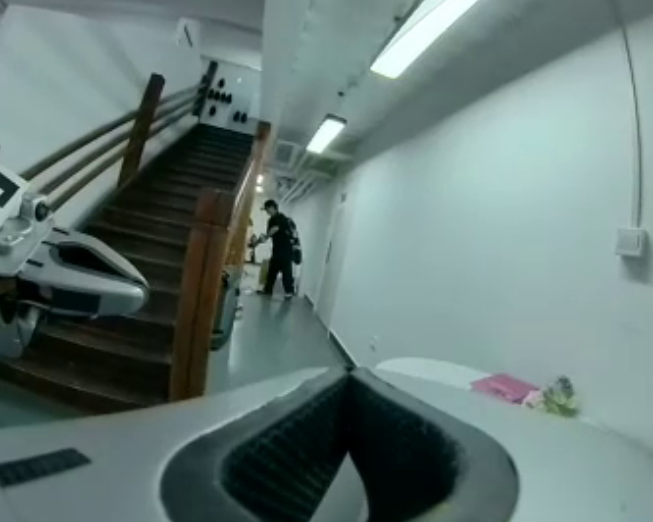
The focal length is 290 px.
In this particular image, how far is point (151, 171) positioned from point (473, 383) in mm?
3403

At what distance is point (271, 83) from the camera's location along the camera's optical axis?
6.992 ft

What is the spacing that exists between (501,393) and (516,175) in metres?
0.923

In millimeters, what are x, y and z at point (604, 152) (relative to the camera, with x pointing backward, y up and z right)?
(-722, 352, 961)

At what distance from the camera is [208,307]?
1.241m

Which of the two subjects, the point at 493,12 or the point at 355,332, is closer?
the point at 493,12

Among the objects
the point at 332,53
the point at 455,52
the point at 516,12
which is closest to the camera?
the point at 516,12

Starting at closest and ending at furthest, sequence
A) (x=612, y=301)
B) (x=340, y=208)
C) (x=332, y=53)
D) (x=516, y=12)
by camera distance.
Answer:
(x=612, y=301) < (x=516, y=12) < (x=332, y=53) < (x=340, y=208)

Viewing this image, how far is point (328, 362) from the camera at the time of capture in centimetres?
271.1

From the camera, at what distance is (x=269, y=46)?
1.635 metres

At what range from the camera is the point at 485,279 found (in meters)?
1.271

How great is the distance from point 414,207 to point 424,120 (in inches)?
28.10

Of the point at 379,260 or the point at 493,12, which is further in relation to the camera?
the point at 379,260

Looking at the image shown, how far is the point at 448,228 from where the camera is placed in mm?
1607

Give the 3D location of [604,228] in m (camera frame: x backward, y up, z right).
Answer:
(-0.726, 0.079, 0.907)

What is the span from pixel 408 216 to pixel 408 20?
51.72 inches

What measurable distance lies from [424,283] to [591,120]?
48.96 inches

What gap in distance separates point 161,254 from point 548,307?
2457 mm

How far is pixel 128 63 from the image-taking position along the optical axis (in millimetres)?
2125

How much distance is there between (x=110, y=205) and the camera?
7.632ft

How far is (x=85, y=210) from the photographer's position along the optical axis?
7.047ft

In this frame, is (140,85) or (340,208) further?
(340,208)

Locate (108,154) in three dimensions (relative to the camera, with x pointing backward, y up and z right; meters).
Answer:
(-2.268, 0.887, -1.970)
